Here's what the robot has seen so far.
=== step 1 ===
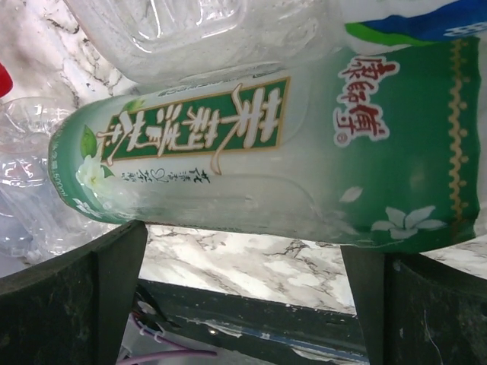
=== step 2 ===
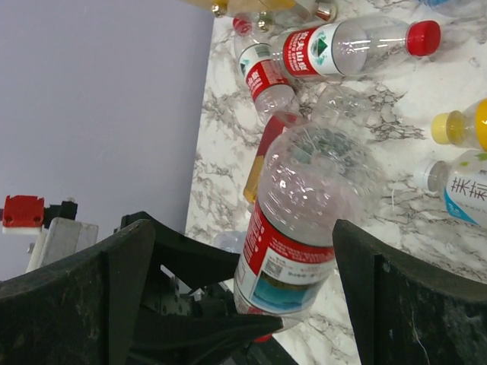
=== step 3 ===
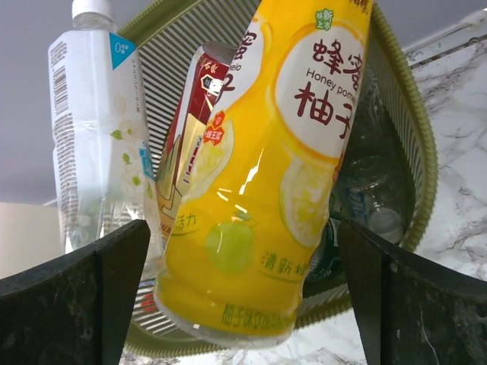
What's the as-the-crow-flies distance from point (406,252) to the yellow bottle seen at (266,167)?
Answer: 0.056 meters.
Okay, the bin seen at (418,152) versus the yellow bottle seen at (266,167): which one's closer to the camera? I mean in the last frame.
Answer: The yellow bottle.
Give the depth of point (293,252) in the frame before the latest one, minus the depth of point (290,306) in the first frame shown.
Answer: -0.087 meters.
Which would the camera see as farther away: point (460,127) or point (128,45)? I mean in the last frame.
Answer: Point (460,127).
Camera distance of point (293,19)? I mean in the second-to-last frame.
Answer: 0.446 meters.
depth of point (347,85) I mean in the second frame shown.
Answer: 0.433 meters.
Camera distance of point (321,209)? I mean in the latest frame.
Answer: 0.135 meters.
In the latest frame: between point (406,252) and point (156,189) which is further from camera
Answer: Point (156,189).
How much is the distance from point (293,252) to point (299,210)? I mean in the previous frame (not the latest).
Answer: 0.028 meters.
